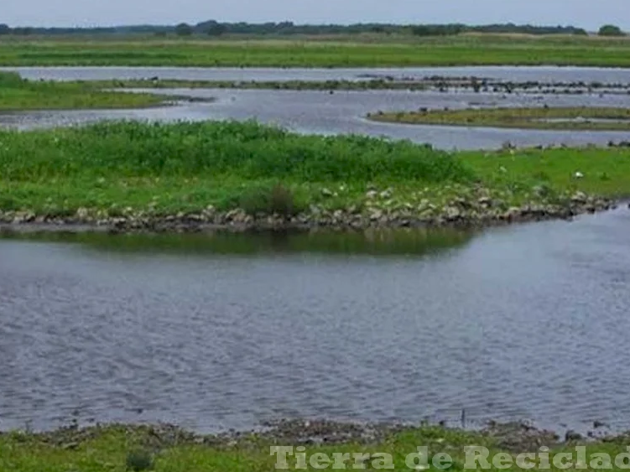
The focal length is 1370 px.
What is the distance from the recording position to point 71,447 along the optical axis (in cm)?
1395

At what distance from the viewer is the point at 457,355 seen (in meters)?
19.4

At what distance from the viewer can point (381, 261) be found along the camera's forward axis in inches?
1123

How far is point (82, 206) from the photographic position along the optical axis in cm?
3389

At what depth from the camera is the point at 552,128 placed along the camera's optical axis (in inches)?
2411

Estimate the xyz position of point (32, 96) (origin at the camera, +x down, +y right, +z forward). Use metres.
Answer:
(-7.83, -15.90, 77.16)

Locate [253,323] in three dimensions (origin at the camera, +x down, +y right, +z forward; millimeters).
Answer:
(1371, -963, 21606)

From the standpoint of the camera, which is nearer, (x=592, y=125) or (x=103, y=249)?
(x=103, y=249)

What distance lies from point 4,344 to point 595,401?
8499 mm

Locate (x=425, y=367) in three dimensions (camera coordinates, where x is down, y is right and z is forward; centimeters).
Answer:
(178, 150, 1861)

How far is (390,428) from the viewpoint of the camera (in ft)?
49.7

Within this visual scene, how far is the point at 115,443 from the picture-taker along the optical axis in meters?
14.1

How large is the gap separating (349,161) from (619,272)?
11378 millimetres

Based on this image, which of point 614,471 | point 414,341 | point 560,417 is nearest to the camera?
point 614,471

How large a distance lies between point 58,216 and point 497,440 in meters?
21.1

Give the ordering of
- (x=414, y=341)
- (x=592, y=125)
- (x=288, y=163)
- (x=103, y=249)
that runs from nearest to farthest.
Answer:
(x=414, y=341), (x=103, y=249), (x=288, y=163), (x=592, y=125)

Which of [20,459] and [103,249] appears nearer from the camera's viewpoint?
[20,459]

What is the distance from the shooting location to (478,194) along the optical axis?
116 ft

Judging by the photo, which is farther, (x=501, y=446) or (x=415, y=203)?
(x=415, y=203)

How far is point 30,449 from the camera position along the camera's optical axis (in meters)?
13.7

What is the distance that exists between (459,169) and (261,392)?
2063cm

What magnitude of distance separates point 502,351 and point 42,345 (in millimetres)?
6610

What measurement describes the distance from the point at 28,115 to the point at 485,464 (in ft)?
186
